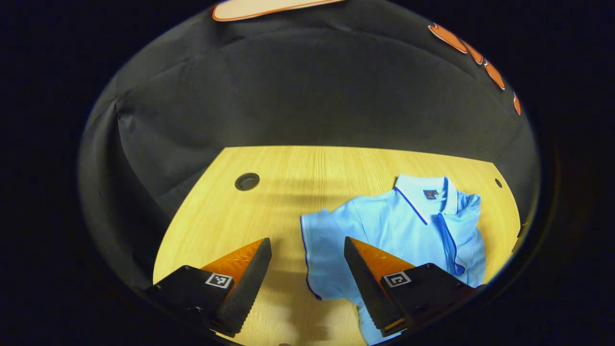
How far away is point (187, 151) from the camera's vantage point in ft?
1.07

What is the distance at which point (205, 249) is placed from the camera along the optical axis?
195mm

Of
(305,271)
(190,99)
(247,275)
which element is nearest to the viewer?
(247,275)

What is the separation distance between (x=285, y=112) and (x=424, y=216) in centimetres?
35.3

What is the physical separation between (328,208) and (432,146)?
1.135 feet

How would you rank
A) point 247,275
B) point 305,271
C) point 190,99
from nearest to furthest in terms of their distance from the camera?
point 247,275, point 305,271, point 190,99

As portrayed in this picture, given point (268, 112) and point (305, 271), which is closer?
point (305, 271)

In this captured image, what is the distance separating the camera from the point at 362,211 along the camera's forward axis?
232mm

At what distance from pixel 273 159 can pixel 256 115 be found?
0.407ft

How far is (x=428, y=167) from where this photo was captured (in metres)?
0.29

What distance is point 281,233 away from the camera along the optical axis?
224 mm

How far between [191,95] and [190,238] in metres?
0.35

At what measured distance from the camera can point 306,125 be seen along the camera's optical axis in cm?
32.2

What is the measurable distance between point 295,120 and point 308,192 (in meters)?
0.18

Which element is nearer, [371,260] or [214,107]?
[371,260]

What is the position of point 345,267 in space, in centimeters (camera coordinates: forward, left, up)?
(17.1, -5.3, -14.2)

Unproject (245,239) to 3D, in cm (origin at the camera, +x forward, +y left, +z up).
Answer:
(21.6, 9.9, -11.6)

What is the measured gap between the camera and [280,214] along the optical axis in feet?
0.82

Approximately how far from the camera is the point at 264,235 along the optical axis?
0.22 metres

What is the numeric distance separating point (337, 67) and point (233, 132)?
0.29 metres

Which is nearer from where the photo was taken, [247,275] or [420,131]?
[247,275]

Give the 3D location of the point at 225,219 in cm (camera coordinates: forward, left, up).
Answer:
(24.3, 15.0, -8.9)

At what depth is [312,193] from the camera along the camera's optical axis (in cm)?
27.5
